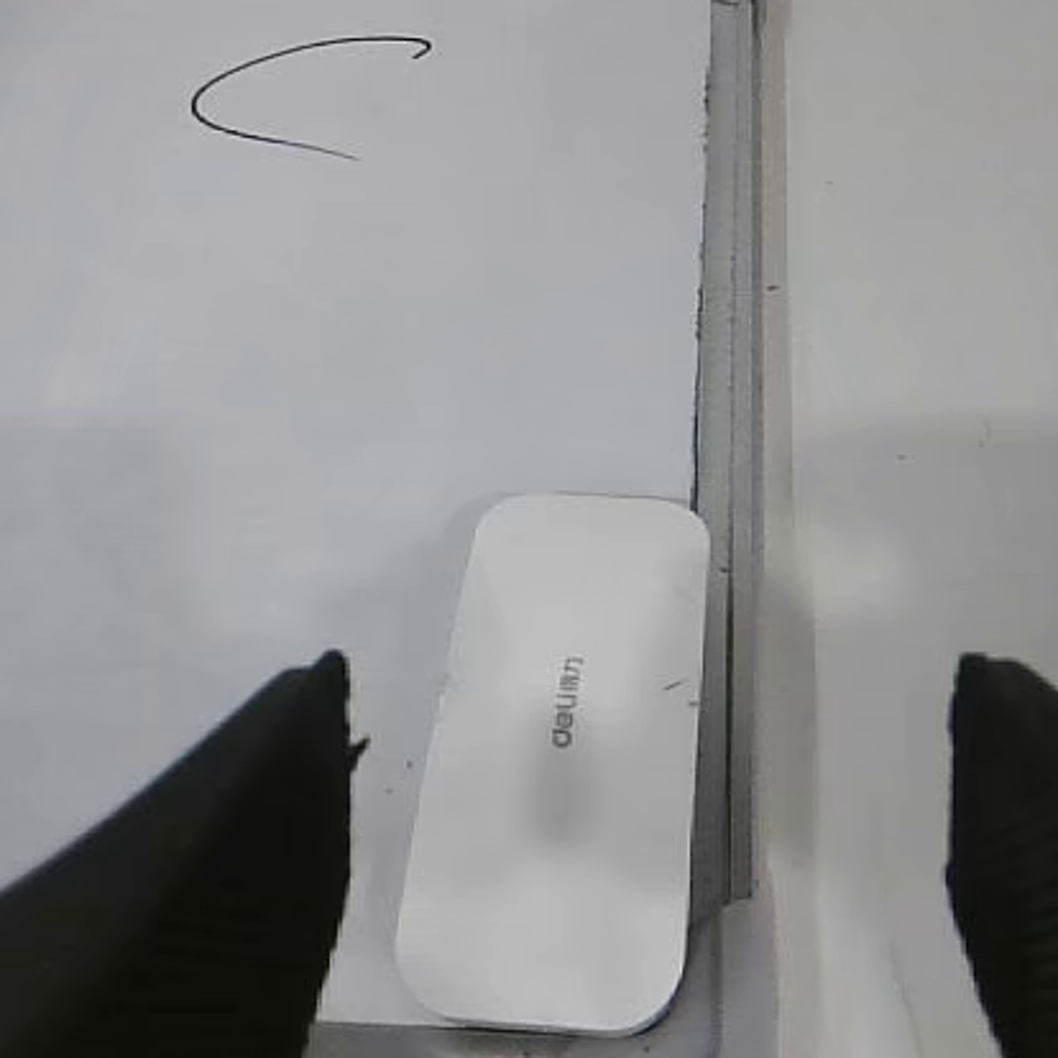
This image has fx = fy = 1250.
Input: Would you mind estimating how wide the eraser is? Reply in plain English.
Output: 62mm, roughly.
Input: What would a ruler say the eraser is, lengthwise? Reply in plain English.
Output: Approximately 134mm.
